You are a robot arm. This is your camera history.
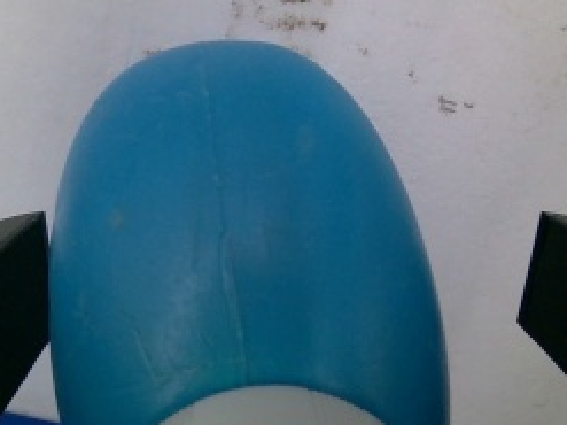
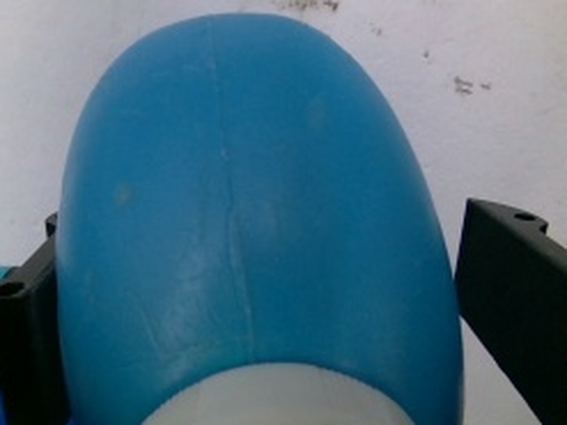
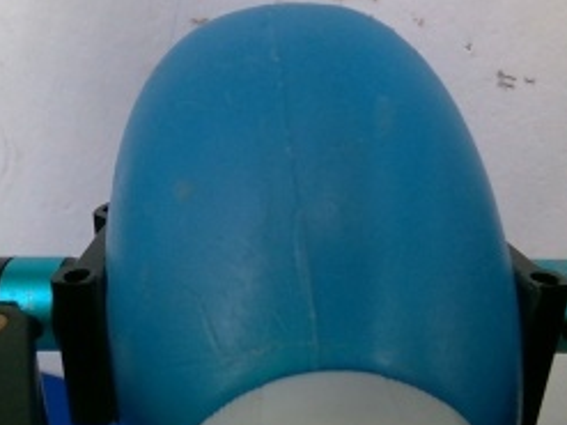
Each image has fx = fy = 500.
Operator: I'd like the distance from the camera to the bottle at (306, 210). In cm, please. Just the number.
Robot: 6.8
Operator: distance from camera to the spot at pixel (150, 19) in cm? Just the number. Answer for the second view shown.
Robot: 19.5
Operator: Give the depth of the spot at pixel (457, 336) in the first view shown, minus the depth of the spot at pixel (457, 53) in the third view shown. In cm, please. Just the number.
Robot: 4.5
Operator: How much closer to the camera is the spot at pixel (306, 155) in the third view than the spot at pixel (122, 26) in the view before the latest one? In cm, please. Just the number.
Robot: 12.3
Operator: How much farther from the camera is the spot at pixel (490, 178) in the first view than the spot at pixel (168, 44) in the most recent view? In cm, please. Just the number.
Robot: 3.2
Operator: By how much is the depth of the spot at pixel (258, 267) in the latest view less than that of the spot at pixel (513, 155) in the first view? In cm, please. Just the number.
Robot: 16.3
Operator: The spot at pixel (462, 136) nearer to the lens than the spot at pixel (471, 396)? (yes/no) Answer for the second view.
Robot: yes
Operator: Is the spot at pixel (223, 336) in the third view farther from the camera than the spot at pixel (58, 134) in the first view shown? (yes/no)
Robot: no
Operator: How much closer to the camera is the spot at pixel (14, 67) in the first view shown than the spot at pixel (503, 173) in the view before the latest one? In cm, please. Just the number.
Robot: 3.4
